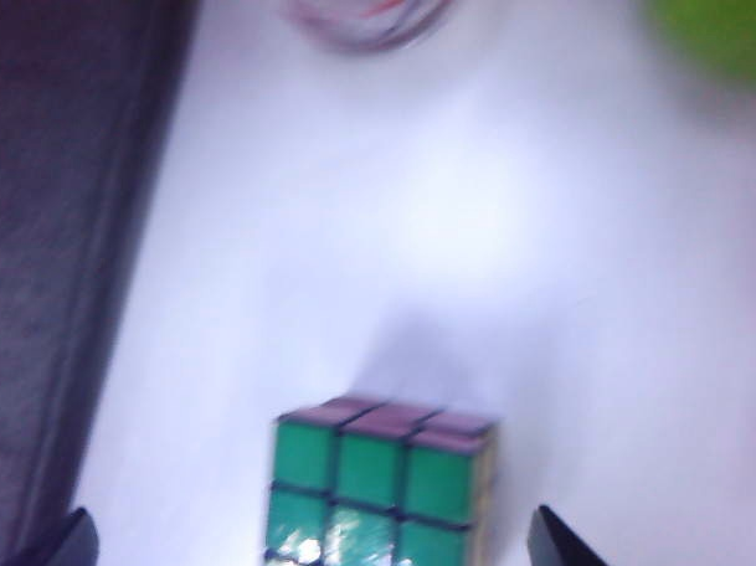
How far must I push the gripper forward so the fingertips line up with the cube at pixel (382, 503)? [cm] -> 3.9 centimetres
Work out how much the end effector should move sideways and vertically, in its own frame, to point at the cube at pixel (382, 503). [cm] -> right by 1.3 centimetres, then down by 4.6 centimetres
